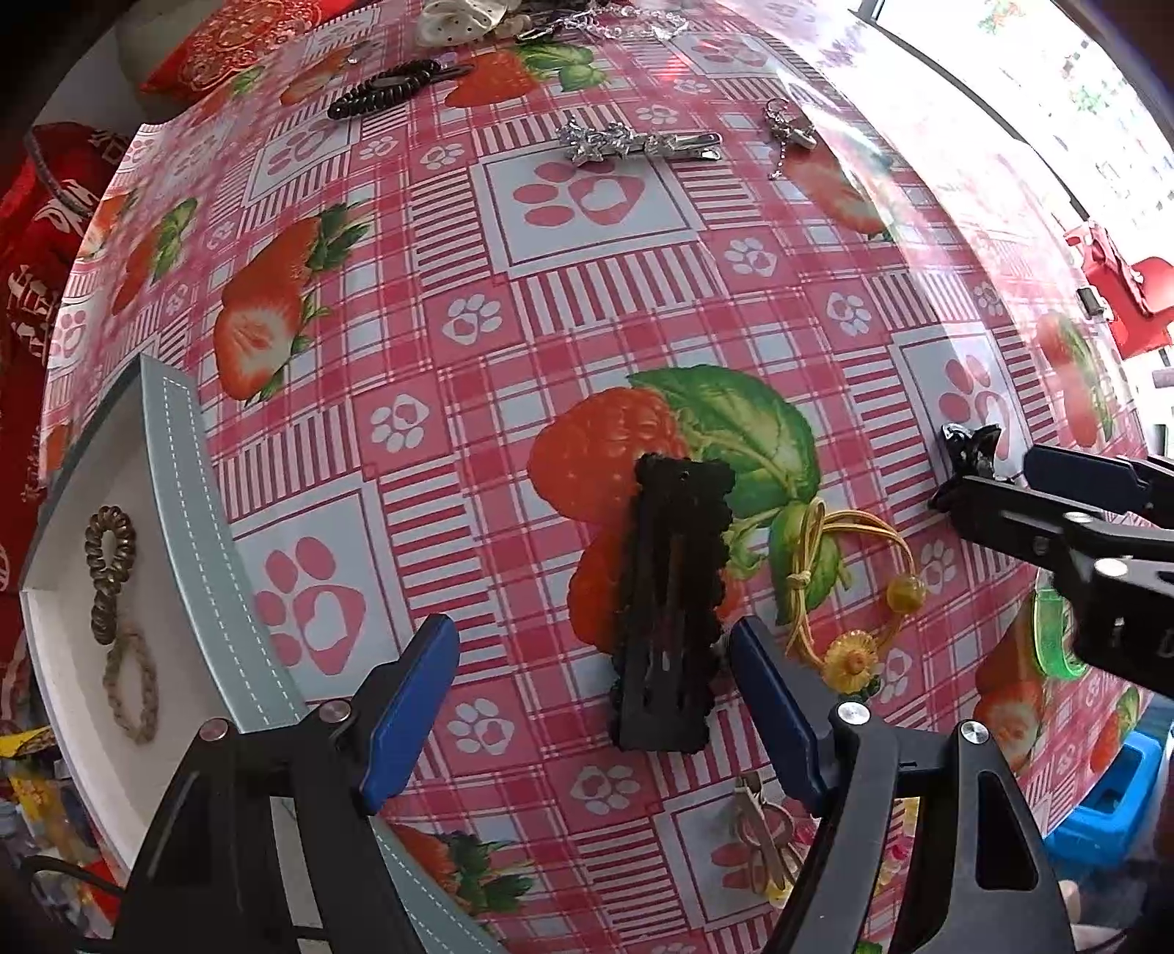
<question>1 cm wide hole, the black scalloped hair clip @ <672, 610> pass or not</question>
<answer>No.</answer>
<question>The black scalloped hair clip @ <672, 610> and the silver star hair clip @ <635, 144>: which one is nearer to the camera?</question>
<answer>black scalloped hair clip</answer>
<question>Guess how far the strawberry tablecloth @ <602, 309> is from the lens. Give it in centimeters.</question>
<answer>13.2</answer>
